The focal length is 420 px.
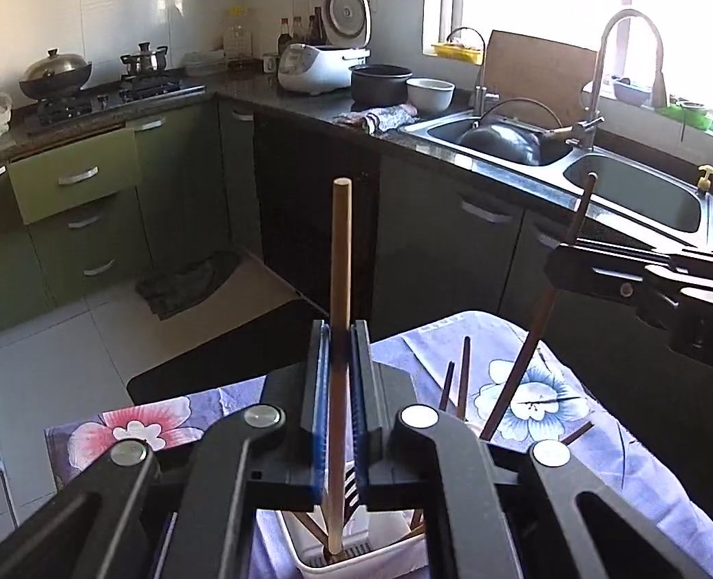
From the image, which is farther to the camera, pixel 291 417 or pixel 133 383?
pixel 133 383

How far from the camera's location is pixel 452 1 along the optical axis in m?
1.317

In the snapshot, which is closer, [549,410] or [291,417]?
[291,417]

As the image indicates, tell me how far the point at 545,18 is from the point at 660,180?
2.247 ft

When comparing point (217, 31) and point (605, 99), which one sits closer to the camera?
point (605, 99)

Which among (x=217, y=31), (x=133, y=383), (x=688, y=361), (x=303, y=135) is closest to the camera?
(x=688, y=361)

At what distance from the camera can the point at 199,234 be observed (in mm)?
1782

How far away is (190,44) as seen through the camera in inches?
70.30

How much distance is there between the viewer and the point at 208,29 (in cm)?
181.0

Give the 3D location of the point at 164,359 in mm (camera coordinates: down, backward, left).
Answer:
(274, -1438, 698)

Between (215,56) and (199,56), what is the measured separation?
0.083 m

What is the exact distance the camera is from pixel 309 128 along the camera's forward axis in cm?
118.0

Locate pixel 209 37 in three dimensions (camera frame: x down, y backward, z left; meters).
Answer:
(-1.303, -1.834, 0.770)

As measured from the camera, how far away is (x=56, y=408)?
3.835 ft

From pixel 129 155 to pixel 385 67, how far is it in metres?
0.959

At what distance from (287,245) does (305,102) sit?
544mm

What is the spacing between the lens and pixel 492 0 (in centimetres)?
121.3

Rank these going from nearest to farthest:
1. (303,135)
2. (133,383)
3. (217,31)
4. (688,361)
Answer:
1. (688,361)
2. (303,135)
3. (133,383)
4. (217,31)

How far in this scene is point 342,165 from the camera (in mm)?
1147

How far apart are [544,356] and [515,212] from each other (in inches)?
15.00

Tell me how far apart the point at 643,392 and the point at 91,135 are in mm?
1756

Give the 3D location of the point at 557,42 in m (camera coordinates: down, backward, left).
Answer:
(-0.745, -1.050, -0.645)

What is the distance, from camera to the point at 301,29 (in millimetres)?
1640
